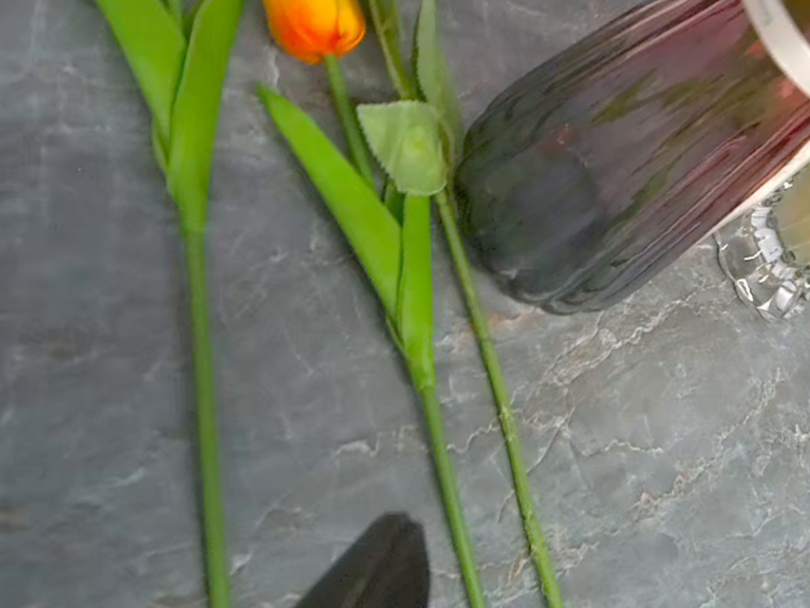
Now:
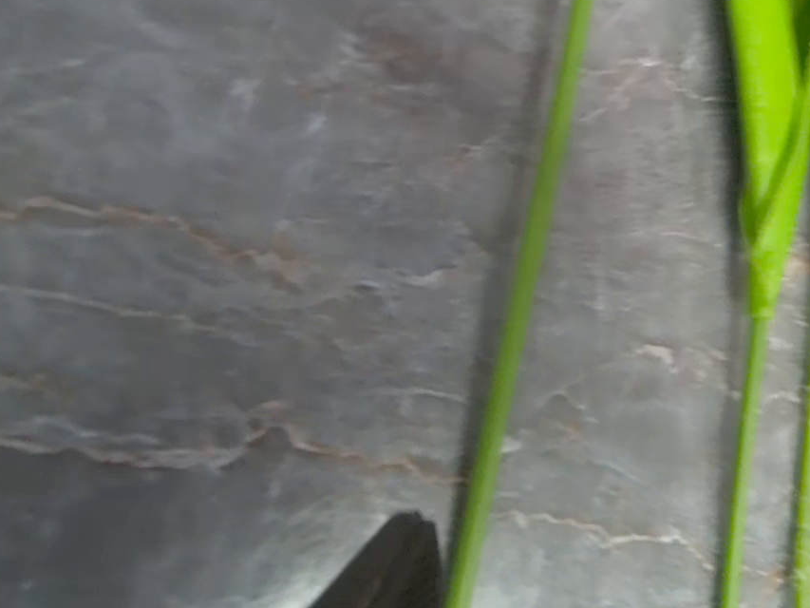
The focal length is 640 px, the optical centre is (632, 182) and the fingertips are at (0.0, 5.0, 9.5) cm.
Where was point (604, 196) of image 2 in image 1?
[269, 361]
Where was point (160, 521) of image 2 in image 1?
out of view
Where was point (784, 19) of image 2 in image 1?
[368, 186]
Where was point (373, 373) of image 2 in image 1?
[106, 557]
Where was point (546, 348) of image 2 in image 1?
[252, 482]
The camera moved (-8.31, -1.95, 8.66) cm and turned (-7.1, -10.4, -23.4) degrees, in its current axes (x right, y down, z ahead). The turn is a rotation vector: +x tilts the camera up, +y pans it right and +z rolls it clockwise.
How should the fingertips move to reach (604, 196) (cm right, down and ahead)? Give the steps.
Same point in image 1: (269, 361)
Lens distortion: small
Without the rotation = (269, 361) rotated by (7.1, 10.4, 23.4) degrees = (390, 148)
Shift in x = 390 - 604 = -214 px
Pixels from centre = 390 - 632 = -242 px
Depth = (focal length * move right - pixels from centre * move ahead) / shift = (640 * (-8.31) - (-242) * 8.66) / (-214) = (-5318.4 - (-2095.72)) / (-214) = -3222.68 / (-214) = 15.1 cm
Right of the camera = (x - centre x) * depth / focal length = (604 - 632) * 15.1 / 640 = -0.7 cm
Down from the camera = (y - centre y) * depth / focal length = (196 - 182) * 15.1 / 640 = 0.3 cm
Offset = (right, down, depth) - fingertips = (-0.7, 0.3, 15.1) - (0.0, 5.0, 9.5) = (-0.7, -4.7, 5.6) cm
Between the fingers? no
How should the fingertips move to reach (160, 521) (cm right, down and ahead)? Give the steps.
Same point in image 1: out of view, so can't triangulate
Estimated depth: about 10.2 cm
Right of the camera: about -7.6 cm
Down from the camera: about 5.1 cm
Offset = (right, down, depth) - fingertips = (-7.6, 5.1, 10.2) - (0.0, 5.0, 9.5) = (-7.6, 0.1, 0.7) cm
Between the fingers? no
